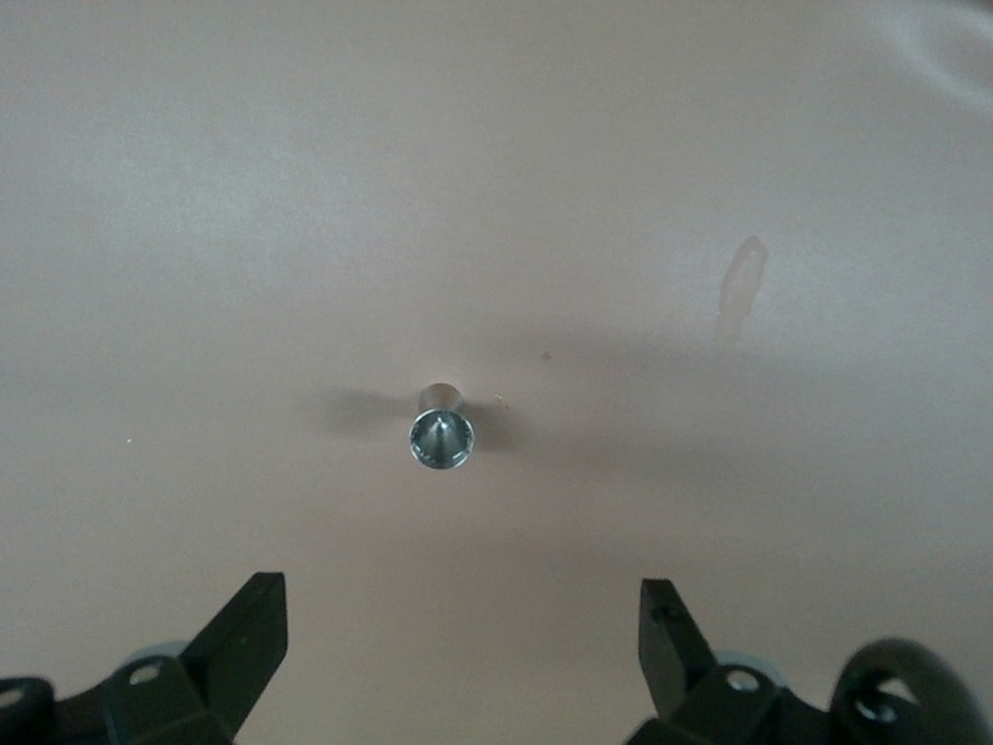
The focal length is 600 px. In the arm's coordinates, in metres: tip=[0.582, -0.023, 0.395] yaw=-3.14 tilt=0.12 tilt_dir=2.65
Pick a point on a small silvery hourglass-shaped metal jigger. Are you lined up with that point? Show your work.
Small silvery hourglass-shaped metal jigger: pixel (442, 435)
Going straight down, the gripper lands at: (446, 385)
Offset right in the picture ≈ -0.004 m
Offset up in the picture ≈ -0.023 m
Picture right, in the arm's axes = (cos(yaw), sin(yaw)) = (cos(-3.14), sin(-3.14)) = (-1.000, -0.002)
Picture up, in the arm's axes = (-sin(yaw), cos(yaw)) = (0.002, -1.000)
Move = offset right × picture right + offset up × picture up = -0.004 × (-1.000, -0.002) + (-0.023) × (0.002, -1.000) = (0.004, 0.023) m
Goal = tip + move = (0.582, -0.023) + (0.004, 0.023) = (0.586, 0.000) m
Length of the move = √(0.004² + 0.023²) = 0.023 m
Lined up (within 0.02 m)? 0.023 ≥ 0.02, so no
